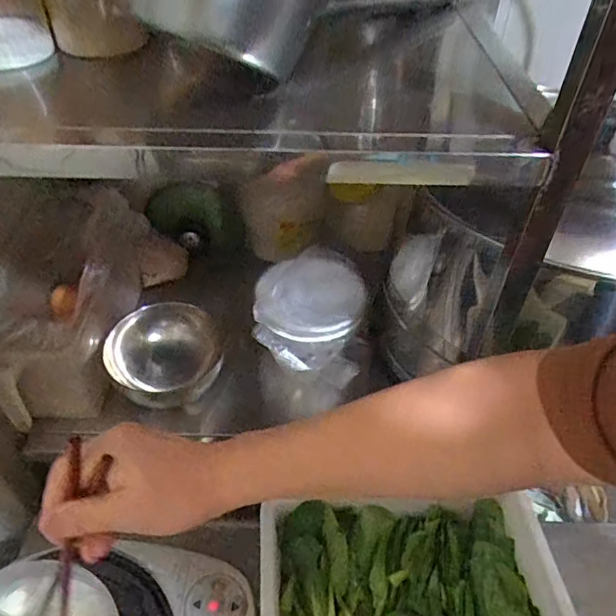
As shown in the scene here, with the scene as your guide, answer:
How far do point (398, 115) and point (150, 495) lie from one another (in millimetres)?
625

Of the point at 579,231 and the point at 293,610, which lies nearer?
the point at 579,231

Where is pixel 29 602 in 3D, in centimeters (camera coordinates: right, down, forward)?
(-27.1, 28.6, 50.5)

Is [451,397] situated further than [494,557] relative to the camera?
No

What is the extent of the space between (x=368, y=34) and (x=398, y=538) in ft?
1.937

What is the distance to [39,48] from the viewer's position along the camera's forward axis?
45.9 cm

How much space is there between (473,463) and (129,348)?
480 millimetres

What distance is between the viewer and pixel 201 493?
1.187 feet

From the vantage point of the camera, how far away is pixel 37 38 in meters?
0.458

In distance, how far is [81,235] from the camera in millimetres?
739

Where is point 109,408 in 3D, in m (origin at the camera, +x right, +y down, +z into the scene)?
(-0.246, 0.124, 0.646)

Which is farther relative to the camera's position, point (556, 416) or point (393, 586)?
point (393, 586)

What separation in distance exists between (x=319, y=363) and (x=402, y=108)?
38.0 centimetres

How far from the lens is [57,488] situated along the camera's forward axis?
361 mm

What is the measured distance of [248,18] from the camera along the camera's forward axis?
15.06 inches

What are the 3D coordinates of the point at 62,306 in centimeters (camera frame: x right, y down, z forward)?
(-36.1, -0.2, 76.6)

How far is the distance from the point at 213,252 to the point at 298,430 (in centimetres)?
55.2

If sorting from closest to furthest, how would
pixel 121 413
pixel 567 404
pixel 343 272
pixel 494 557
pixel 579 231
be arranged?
pixel 567 404, pixel 579 231, pixel 494 557, pixel 121 413, pixel 343 272

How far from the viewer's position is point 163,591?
1.852 ft

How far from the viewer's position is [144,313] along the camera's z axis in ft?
2.246

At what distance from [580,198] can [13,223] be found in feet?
2.217

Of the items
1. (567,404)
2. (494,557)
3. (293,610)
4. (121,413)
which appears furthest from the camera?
(121,413)

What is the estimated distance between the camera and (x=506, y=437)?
34.7 centimetres
